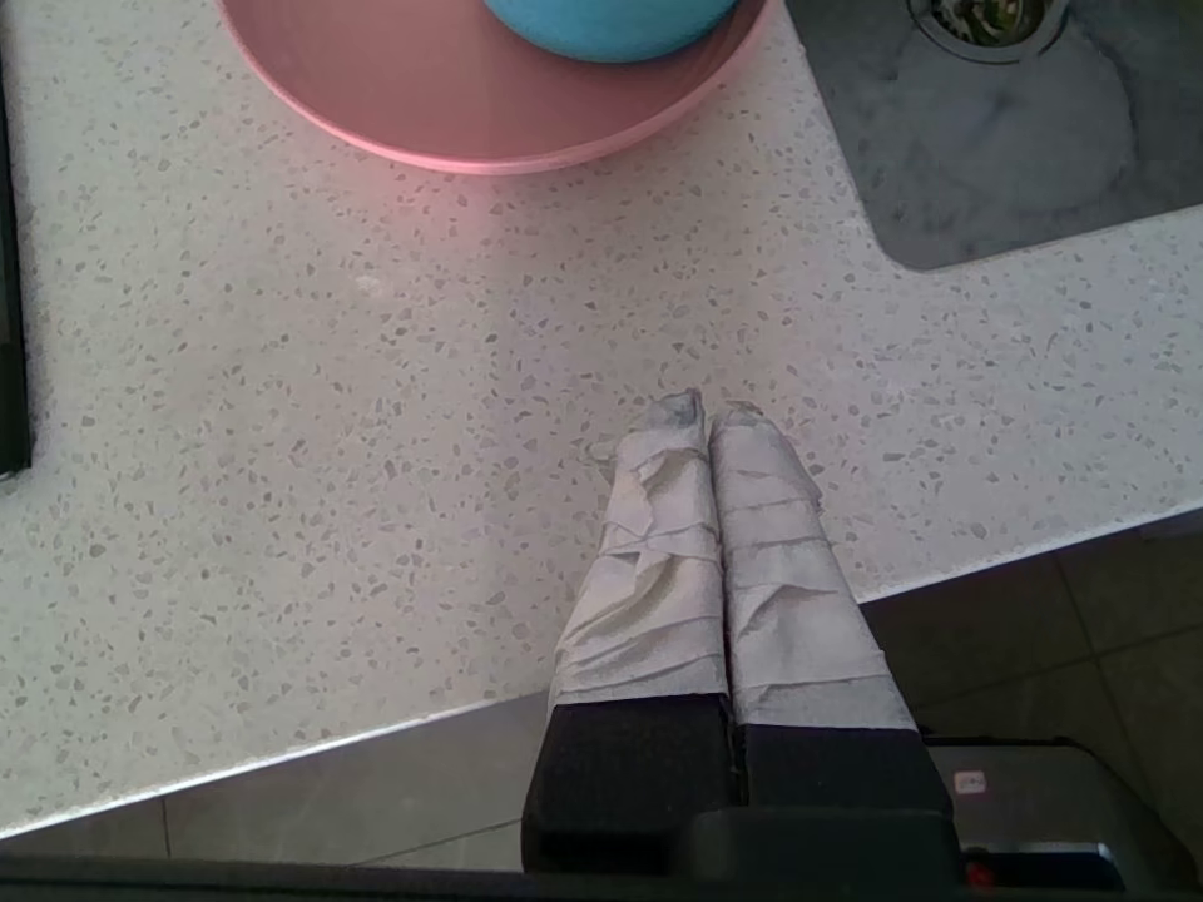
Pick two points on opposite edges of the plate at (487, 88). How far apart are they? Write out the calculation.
Real size ≈ 14.7 cm
Endpoints: (270, 88), (716, 88)
Apparent size = 716 - 270 = 446 px
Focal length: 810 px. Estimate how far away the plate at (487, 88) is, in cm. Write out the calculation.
Depth = focal length × real size / apparent size = 810 × 14.7 / 446 = 26.7 cm
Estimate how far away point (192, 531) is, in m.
0.257
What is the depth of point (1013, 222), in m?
0.280
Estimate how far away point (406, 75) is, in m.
0.296
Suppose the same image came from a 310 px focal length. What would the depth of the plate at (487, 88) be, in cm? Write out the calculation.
Depth = focal length × real size / apparent size = 310 × 14.7 / 446 = 10.2 cm
